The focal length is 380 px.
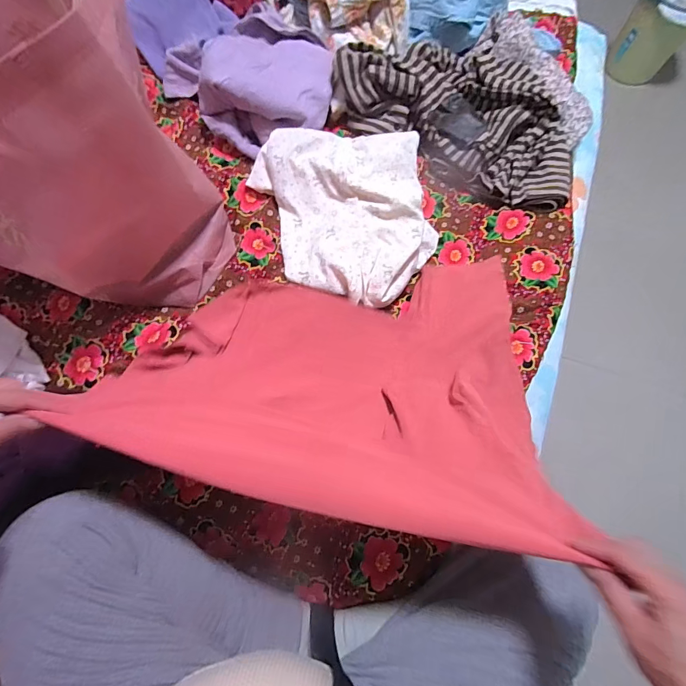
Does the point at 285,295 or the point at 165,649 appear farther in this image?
the point at 285,295

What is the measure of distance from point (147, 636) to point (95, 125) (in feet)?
1.697

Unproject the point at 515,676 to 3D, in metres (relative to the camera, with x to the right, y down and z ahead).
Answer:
(0.180, 0.348, 0.394)

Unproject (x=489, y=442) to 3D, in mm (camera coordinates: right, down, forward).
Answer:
(179, 122, 462)

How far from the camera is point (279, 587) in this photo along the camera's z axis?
50.6 centimetres

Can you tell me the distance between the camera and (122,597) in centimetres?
39.0

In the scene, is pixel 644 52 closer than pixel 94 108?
No

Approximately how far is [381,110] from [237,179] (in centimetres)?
28.8

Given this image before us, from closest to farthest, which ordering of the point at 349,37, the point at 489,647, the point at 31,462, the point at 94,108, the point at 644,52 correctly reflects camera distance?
the point at 94,108 < the point at 489,647 < the point at 31,462 < the point at 349,37 < the point at 644,52

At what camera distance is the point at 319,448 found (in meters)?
0.464

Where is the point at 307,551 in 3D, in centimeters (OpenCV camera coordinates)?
(-4.8, 28.1, 51.0)

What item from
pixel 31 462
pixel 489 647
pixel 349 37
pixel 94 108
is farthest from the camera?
pixel 349 37

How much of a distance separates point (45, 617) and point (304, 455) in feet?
0.933

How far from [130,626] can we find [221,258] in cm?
49.1

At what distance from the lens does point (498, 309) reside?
0.592 m

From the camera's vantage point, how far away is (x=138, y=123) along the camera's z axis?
0.404 metres

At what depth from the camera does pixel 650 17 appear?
126.1 centimetres

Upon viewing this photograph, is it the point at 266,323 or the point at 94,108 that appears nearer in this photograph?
the point at 94,108

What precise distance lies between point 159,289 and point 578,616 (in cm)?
69.3

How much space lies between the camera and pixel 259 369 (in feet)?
1.810

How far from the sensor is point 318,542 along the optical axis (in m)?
0.513

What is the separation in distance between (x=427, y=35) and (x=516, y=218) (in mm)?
389

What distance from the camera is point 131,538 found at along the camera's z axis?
0.416 metres
